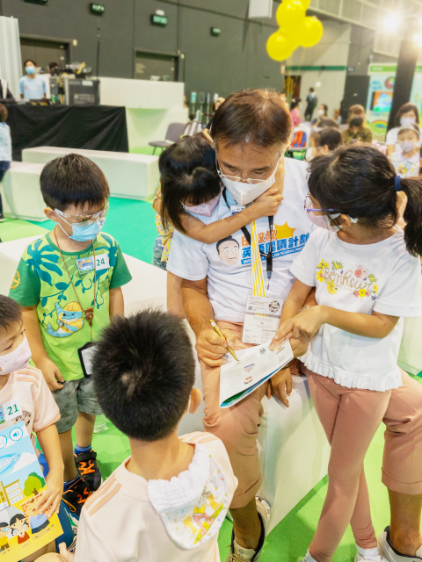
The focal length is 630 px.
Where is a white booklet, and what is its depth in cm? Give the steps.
Location: (251, 371)
Edges: (220, 393), (289, 342)
Apparent size = sqrt((289 - 220)^2 + (393 - 342)^2) = 86 px
True size: about 19.1 cm
Distance = focal length * true size / apparent size = 630 * 19.1 / 86 = 139.9 cm
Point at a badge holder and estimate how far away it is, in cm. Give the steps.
Location: (261, 318)
Edges: (250, 342), (274, 295)
Apparent size = sqrt((274 - 250)^2 + (342 - 295)^2) = 53 px
True size: about 13.4 cm
Distance = focal length * true size / apparent size = 630 * 13.4 / 53 = 159.3 cm
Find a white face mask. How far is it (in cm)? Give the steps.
Location: (248, 189)
Edges: (227, 190), (274, 182)
Apparent size = sqrt((274 - 227)^2 + (190 - 182)^2) = 48 px
True size: about 12.0 cm
Distance = focal length * true size / apparent size = 630 * 12.0 / 48 = 157.5 cm
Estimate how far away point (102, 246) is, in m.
1.625
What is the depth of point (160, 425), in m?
1.050
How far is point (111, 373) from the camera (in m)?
1.056
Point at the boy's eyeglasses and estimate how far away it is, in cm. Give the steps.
Location: (83, 216)
Edges: (59, 216), (106, 213)
Apparent size = sqrt((106 - 59)^2 + (216 - 213)^2) = 47 px
True size: about 11.5 cm
Distance = focal length * true size / apparent size = 630 * 11.5 / 47 = 154.1 cm
